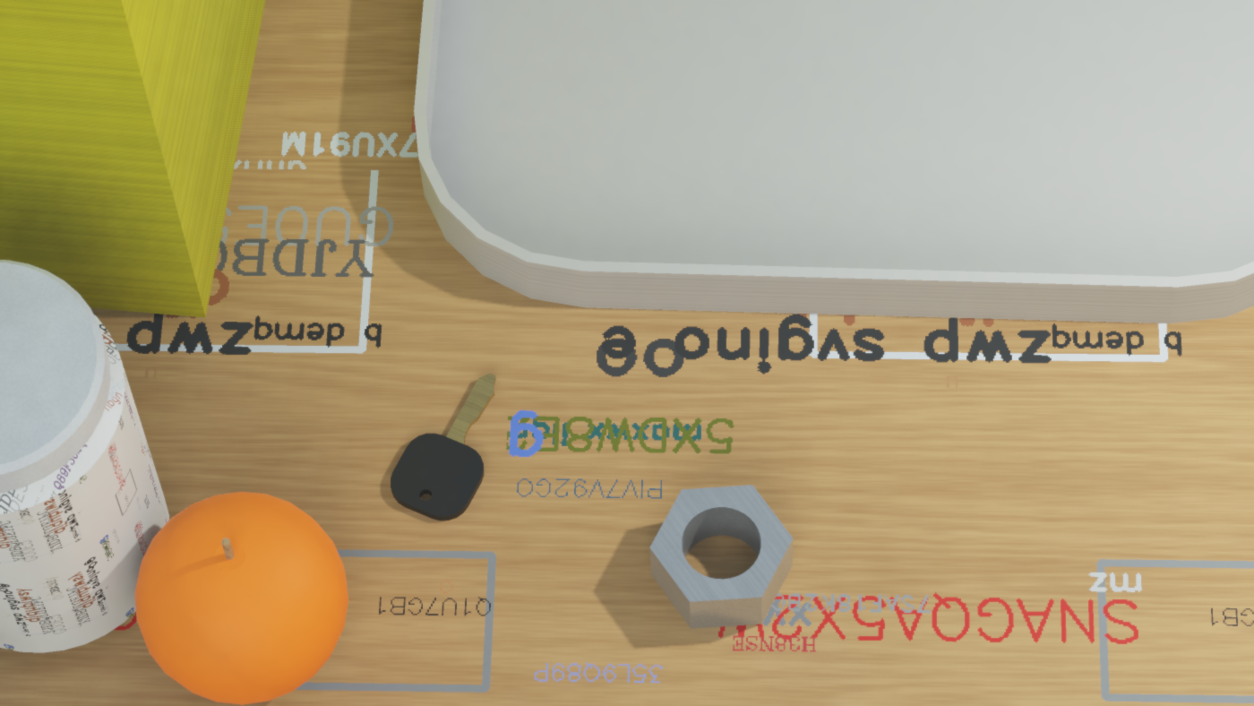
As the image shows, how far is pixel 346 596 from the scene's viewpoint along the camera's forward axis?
113.1 cm

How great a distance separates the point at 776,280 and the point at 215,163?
187 millimetres

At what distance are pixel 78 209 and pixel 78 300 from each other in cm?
8.9

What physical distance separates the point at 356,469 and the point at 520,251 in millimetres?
88

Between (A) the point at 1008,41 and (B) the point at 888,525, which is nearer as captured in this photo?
(B) the point at 888,525

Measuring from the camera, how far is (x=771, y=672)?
3.774 ft

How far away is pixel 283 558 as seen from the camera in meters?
1.111

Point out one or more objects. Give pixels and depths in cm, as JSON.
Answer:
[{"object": "key", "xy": [443, 463], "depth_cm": 118.4}]

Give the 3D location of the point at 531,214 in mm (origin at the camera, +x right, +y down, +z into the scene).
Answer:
(-32, -46, 1227)

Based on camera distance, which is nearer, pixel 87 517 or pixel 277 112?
pixel 87 517

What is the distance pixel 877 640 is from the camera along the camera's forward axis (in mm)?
1154

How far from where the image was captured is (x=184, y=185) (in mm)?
1163

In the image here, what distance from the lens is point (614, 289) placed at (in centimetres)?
120.2

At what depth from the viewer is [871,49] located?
1.254 meters

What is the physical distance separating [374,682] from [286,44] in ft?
0.784

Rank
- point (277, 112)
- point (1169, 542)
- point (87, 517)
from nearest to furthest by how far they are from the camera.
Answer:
point (87, 517) → point (1169, 542) → point (277, 112)

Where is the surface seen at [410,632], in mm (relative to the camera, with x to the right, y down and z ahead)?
(-68, 87, 1160)

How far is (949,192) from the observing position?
122.6cm
